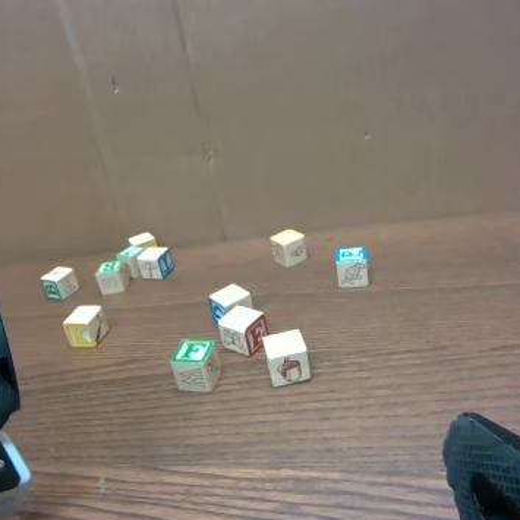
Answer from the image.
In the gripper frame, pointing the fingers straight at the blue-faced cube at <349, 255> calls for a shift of 5.0 inches to the right and 4.8 inches down.
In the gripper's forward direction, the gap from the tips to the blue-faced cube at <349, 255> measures 14.5 inches.
